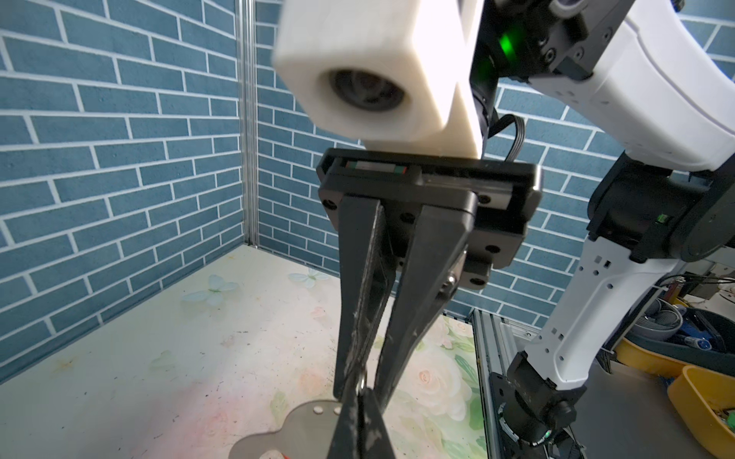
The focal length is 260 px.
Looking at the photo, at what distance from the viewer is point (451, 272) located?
11.3 cm

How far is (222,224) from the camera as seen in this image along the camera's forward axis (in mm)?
749

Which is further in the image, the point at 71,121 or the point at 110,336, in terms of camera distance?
the point at 110,336

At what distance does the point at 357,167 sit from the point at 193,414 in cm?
44.9

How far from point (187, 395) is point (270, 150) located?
58.9cm

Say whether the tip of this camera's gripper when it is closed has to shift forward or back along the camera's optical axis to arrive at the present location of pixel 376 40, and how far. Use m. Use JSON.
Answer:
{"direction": "back", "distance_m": 0.045}

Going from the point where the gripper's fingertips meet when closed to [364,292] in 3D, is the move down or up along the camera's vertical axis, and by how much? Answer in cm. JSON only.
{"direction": "up", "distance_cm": 3.5}

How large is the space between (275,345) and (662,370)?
35.11 inches

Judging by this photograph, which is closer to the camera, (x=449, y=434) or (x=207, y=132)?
(x=449, y=434)

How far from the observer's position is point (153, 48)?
0.47m

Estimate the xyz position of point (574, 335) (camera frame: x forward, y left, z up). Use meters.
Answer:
(0.326, -0.276, -0.100)

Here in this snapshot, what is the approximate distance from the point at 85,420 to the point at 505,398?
67.7 centimetres

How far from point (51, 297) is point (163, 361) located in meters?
0.20

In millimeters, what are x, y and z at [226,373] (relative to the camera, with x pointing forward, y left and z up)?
(449, 229, -199)

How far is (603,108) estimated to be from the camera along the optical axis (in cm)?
17.7

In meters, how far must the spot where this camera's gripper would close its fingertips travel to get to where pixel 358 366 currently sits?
0.01

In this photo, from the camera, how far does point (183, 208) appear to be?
61.0cm

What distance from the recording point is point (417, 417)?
44.3 cm

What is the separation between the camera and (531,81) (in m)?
0.17

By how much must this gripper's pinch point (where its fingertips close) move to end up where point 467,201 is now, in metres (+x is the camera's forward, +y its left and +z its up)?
(0.003, -0.042, 0.068)

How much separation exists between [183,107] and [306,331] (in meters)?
0.52

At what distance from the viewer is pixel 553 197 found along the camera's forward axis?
0.57 meters

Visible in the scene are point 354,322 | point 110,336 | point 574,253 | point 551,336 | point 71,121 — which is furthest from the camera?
point 574,253

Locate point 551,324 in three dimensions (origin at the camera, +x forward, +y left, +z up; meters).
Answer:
(0.357, -0.269, -0.095)

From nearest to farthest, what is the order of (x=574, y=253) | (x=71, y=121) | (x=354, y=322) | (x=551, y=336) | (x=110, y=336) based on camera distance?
(x=354, y=322)
(x=551, y=336)
(x=71, y=121)
(x=110, y=336)
(x=574, y=253)

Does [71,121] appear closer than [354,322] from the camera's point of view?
No

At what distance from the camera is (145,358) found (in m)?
0.45
